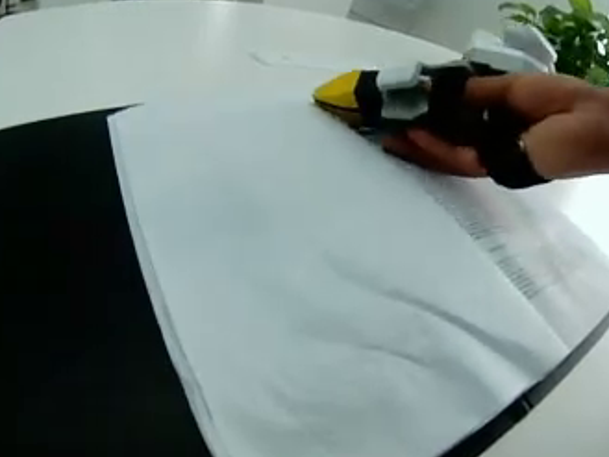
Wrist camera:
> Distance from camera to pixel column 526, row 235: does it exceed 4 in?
Yes.
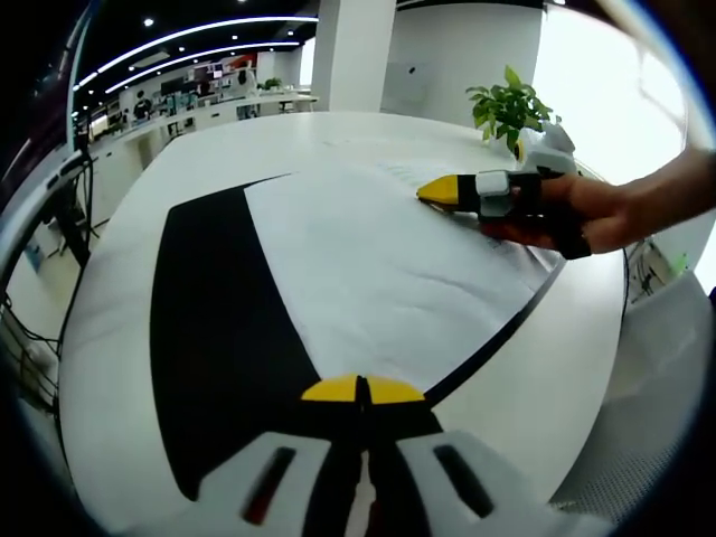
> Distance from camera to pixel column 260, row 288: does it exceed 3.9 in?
Yes.
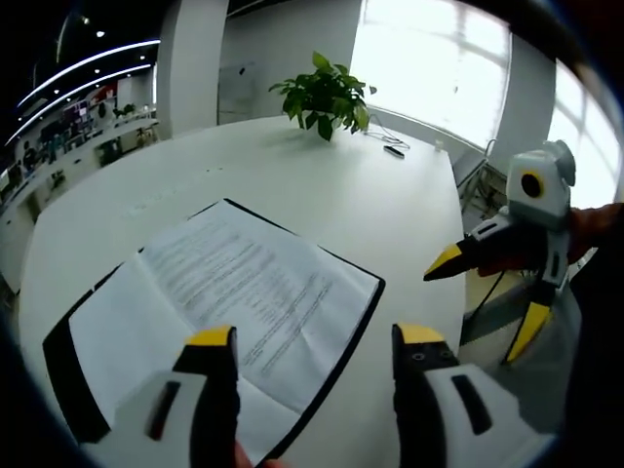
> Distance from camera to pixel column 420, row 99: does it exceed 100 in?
No.
